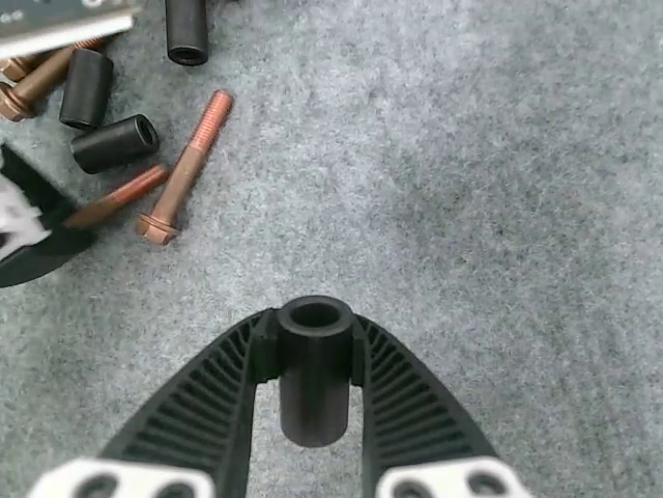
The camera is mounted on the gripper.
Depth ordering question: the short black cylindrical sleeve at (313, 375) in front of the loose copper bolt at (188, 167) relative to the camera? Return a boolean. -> True
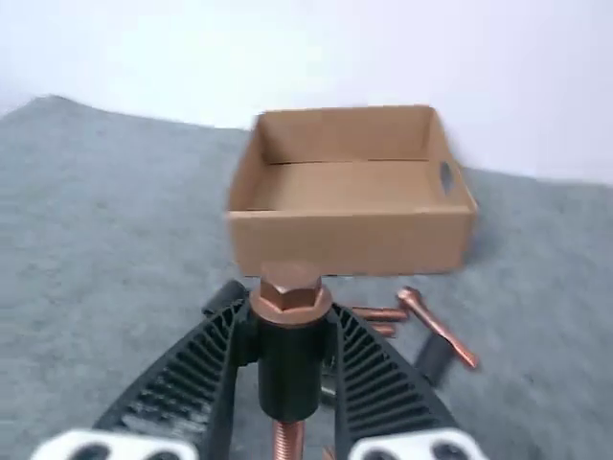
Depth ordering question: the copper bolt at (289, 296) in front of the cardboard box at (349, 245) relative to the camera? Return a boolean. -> True
